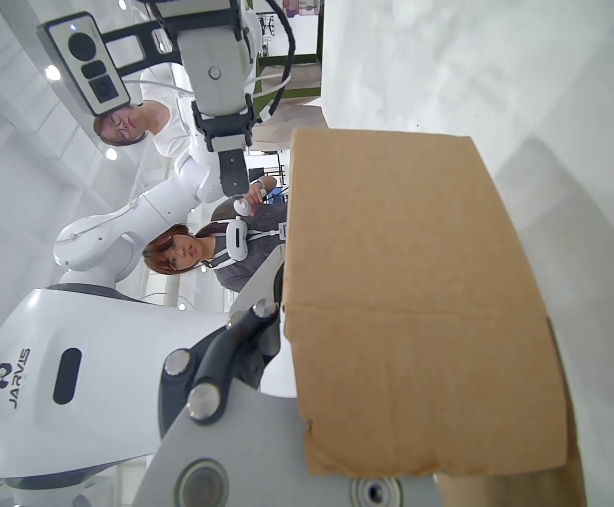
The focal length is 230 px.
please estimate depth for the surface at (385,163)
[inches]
Approximately 3.6 inches
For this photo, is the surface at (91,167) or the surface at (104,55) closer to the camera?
The surface at (104,55)
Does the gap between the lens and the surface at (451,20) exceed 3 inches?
Yes
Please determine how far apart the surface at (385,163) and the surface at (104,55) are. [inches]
Approximately 8.6 inches
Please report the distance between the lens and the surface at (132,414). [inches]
Approximately 11.7 inches
